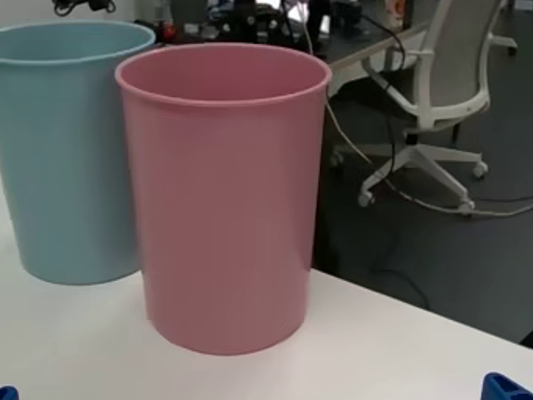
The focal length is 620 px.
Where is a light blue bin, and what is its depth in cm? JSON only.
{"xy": [54, 113], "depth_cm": 51.3}
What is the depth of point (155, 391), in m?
0.480
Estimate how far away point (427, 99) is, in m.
2.316
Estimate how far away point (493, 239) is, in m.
2.360
